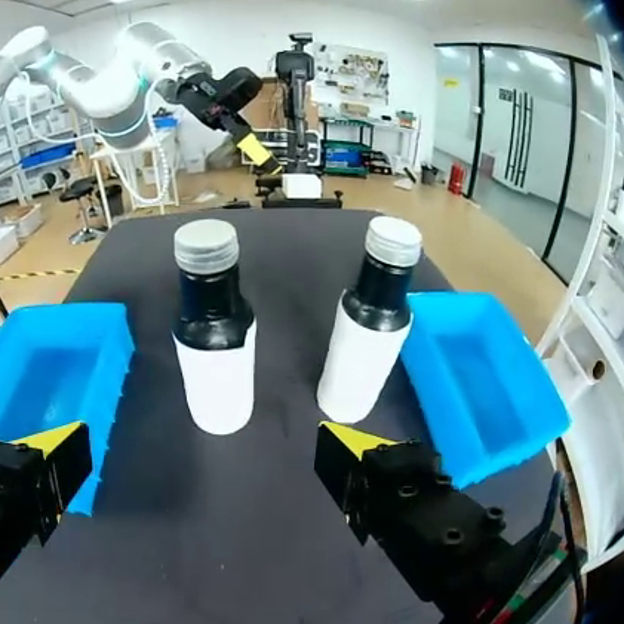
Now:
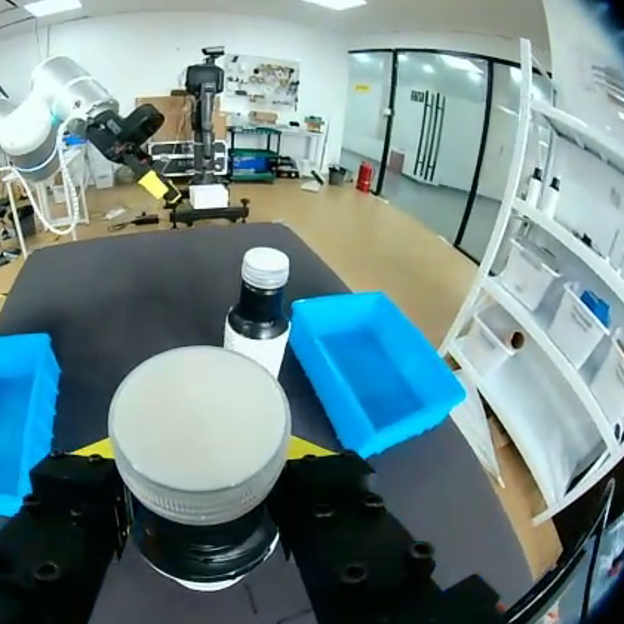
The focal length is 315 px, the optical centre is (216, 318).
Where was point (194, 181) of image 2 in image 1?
[288, 170]
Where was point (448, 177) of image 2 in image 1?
[537, 184]
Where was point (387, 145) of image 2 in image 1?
[478, 146]
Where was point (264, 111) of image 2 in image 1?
[355, 104]
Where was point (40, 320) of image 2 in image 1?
[117, 291]
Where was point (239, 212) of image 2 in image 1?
[333, 204]
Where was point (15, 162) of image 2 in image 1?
[100, 127]
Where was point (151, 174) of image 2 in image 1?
[251, 137]
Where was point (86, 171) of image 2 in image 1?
[176, 154]
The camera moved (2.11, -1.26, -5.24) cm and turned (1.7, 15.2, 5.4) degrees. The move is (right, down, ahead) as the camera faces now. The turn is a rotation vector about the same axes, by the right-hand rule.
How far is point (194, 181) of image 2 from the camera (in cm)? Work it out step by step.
Match in image 1: (288, 170)
Lens distortion: too large to triangulate
Estimated depth: about 260.4 cm
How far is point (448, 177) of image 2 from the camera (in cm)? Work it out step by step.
Match in image 1: (537, 184)
Lens distortion: too large to triangulate
Estimated depth: about 260.0 cm
